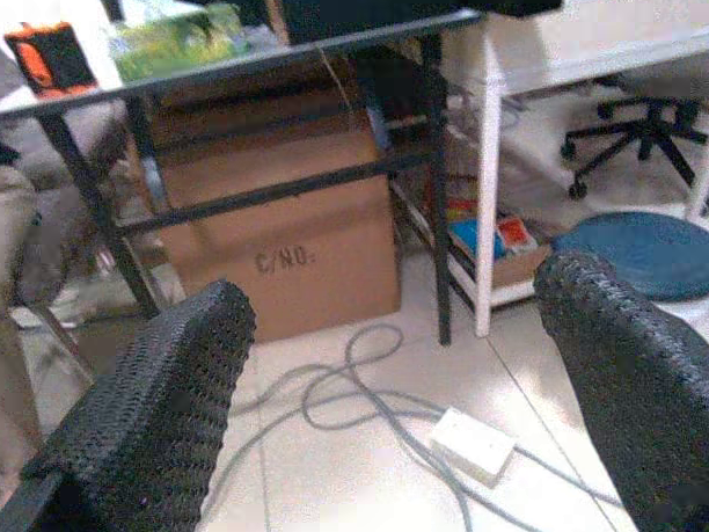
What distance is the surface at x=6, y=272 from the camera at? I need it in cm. 81.0 cm
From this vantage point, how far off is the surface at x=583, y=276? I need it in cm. 8.3 cm
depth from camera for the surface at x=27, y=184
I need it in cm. 94.5 cm
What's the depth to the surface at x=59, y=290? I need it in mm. 918 mm
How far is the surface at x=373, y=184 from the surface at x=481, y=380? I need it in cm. 47.3 cm
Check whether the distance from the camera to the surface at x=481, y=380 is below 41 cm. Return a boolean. False
